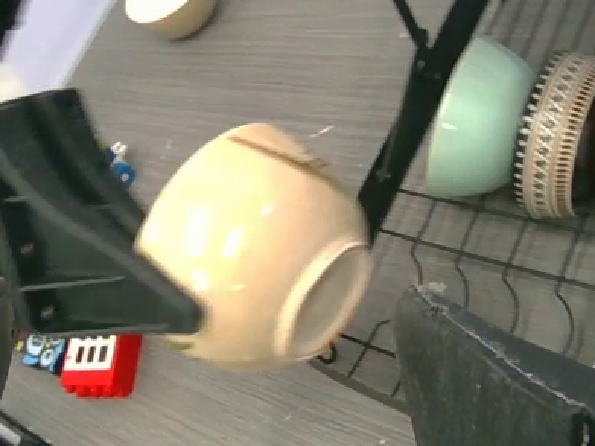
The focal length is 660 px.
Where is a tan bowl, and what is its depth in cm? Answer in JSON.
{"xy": [251, 233], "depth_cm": 25.1}
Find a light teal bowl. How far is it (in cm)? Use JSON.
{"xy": [493, 76], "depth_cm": 42.3}
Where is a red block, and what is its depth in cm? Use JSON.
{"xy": [99, 370], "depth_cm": 59.6}
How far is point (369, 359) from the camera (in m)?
0.504
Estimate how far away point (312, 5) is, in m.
0.720
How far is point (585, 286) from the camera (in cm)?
44.4
